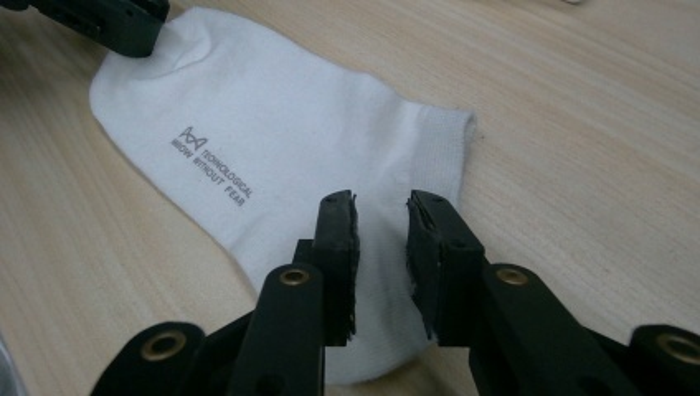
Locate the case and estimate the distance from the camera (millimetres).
not in frame
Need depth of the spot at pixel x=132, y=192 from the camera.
139mm
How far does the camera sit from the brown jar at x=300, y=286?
not found
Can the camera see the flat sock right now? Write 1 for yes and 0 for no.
1
